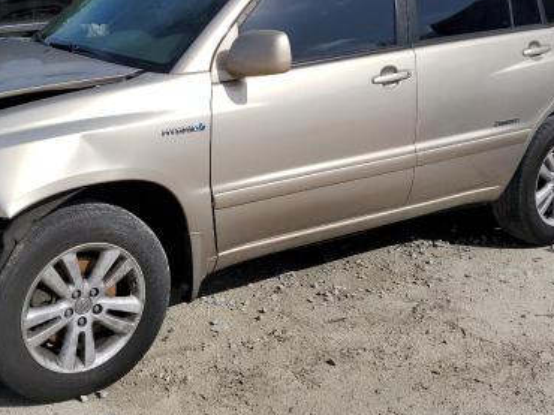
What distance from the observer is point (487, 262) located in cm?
507

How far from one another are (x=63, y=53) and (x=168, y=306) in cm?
135

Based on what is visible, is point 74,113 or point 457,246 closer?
point 74,113

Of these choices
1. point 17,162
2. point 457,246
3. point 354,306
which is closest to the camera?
point 17,162

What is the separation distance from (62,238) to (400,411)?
153 centimetres

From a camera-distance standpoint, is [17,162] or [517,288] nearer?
[17,162]

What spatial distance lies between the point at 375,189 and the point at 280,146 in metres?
0.67

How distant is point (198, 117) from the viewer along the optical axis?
3607 millimetres

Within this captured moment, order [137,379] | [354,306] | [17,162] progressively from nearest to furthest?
[17,162], [137,379], [354,306]

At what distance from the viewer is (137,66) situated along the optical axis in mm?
3767

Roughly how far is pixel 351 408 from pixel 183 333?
3.26 feet

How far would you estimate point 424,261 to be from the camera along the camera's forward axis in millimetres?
5076

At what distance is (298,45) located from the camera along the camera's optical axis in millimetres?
3971

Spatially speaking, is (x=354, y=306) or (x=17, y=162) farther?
(x=354, y=306)

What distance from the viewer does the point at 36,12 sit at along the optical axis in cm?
1612

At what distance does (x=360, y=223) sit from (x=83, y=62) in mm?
1598

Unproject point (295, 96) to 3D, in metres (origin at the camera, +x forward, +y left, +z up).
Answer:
(3.89, -0.08, 0.51)

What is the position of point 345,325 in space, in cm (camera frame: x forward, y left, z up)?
(427, -33, -58)

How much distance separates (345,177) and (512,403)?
1.27 m

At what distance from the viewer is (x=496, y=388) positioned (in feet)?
12.2

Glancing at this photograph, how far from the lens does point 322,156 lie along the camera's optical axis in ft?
13.3

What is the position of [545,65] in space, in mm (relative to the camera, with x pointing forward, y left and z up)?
(4876, -1515, 805)

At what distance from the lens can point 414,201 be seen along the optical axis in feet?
15.0
